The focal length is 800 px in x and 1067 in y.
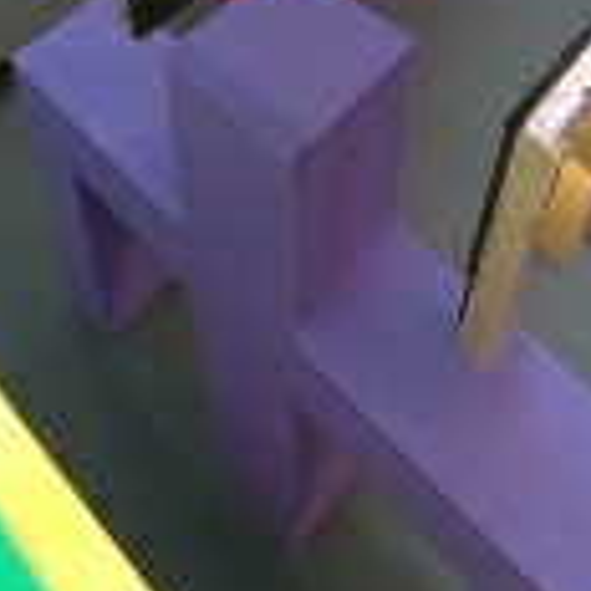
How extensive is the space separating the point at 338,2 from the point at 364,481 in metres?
0.102

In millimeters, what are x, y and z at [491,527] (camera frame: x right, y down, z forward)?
(31, 28, 129)

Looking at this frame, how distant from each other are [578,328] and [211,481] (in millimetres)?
111

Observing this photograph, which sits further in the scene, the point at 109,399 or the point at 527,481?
the point at 109,399

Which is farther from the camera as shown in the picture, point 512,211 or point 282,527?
point 282,527

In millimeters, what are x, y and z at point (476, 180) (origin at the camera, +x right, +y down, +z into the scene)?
(59, -28, 265)

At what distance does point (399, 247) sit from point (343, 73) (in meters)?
0.036

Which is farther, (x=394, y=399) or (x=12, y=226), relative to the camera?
(x=12, y=226)

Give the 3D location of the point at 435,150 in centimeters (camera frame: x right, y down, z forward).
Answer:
(4.7, -3.7, 27.1)

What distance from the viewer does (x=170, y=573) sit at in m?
0.196

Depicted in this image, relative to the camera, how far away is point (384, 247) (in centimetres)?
15.8

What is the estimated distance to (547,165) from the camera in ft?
0.375

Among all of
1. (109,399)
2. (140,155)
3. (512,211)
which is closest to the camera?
(512,211)

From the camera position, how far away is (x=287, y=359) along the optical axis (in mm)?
153

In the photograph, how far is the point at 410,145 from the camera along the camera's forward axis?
0.895 ft

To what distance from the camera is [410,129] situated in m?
0.276

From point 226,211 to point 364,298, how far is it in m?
0.029

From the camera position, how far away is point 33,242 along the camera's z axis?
0.249 meters

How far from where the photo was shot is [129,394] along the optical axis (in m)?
0.222

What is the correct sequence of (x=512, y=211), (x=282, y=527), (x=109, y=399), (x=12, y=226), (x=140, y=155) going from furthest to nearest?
(x=12, y=226) → (x=109, y=399) → (x=282, y=527) → (x=140, y=155) → (x=512, y=211)

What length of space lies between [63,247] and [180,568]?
7.6cm

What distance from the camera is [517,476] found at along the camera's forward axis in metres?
0.133

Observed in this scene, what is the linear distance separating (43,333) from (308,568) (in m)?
0.095
